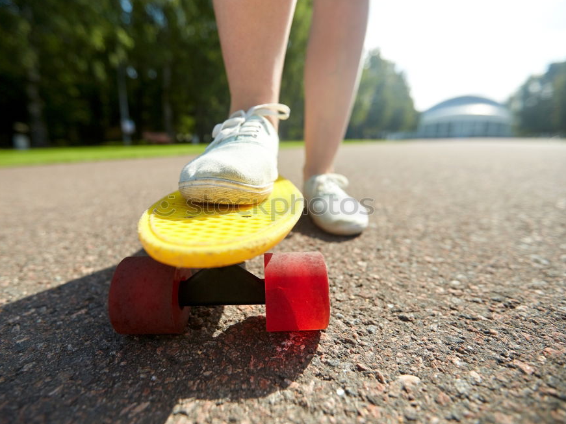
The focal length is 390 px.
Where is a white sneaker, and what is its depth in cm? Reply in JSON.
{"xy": [236, 160], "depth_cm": 39.9}
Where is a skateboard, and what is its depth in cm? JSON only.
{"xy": [219, 267], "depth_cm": 34.3}
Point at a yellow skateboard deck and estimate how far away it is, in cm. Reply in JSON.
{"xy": [218, 228], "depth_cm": 34.3}
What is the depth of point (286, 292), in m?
0.356
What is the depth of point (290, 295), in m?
0.356
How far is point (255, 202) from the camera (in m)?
0.413
